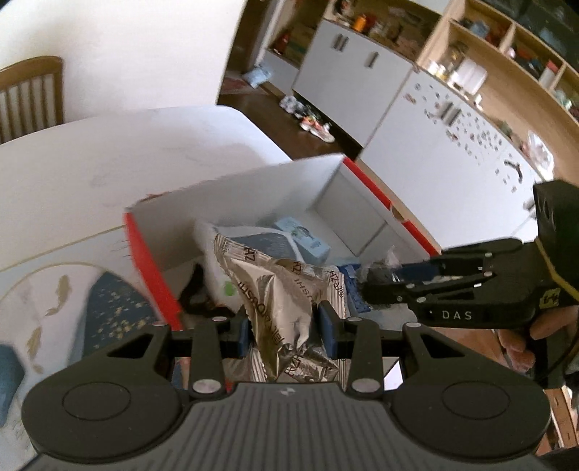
<question>Locate a crinkled silver foil packet and estimate the distance from the camera (metres).</question>
<answer>(280, 290), 0.130 meters</answer>
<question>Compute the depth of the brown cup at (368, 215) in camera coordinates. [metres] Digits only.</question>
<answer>Not in the image</answer>
<question>Point to the red-and-white cardboard box, then give the depth in metres.</question>
<answer>(325, 180), 0.363 meters</answer>
<question>Give the pixel coordinates of a patterned mat.</question>
<answer>(72, 300)</answer>
